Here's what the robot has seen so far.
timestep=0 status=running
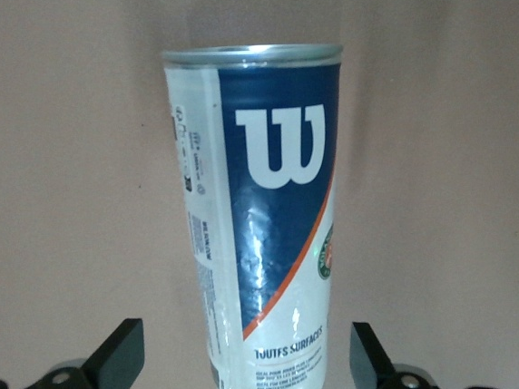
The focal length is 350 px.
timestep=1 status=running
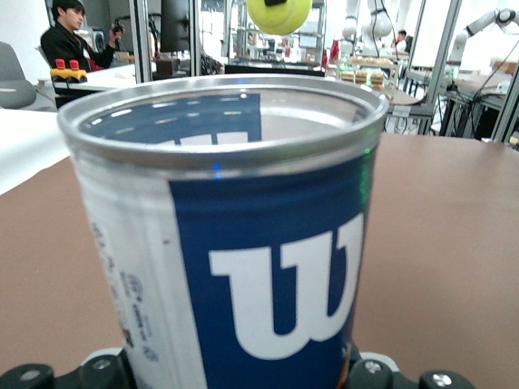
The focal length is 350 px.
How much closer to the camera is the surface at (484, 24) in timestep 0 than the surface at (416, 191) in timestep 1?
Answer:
53.4 centimetres
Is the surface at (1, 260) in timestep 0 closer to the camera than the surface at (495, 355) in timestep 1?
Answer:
Yes
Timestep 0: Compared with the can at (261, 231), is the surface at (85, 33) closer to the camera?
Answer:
No
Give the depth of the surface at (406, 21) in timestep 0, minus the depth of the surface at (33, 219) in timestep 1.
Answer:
-35.6 centimetres
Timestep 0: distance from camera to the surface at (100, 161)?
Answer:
Approx. 21.5 centimetres
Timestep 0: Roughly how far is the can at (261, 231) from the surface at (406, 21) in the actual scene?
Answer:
Approx. 13.1 centimetres
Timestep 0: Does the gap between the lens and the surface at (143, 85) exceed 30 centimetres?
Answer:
No
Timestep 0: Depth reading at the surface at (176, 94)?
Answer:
Approx. 13.6 centimetres
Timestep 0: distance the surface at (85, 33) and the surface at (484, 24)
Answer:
Approx. 20.4 centimetres
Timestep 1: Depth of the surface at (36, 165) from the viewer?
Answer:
Approx. 75.0 centimetres
